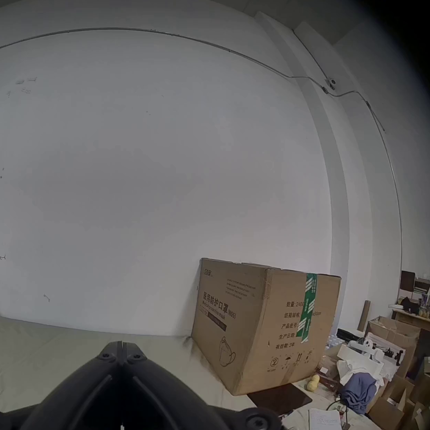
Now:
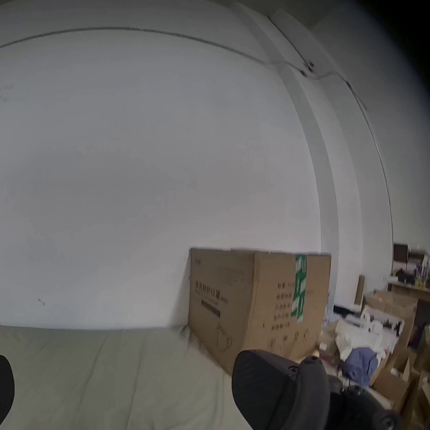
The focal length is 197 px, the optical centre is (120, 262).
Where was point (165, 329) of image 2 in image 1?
[168, 338]
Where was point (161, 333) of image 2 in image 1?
[163, 342]
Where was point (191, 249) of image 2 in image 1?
[202, 259]
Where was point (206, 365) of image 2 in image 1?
[206, 377]
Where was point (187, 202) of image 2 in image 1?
[203, 212]
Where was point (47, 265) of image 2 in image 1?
[56, 261]
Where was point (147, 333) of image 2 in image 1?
[149, 340]
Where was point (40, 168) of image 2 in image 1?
[58, 164]
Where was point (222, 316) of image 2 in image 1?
[228, 330]
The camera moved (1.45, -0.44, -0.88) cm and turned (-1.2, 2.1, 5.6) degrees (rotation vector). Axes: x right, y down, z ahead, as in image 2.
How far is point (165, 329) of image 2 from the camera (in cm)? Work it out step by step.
In image 1: (168, 338)
Lens distortion: too large to triangulate
Depth ≈ 114.6 cm
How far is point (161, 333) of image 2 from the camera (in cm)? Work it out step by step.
In image 1: (163, 342)
Lens distortion: too large to triangulate
Depth ≈ 108.2 cm
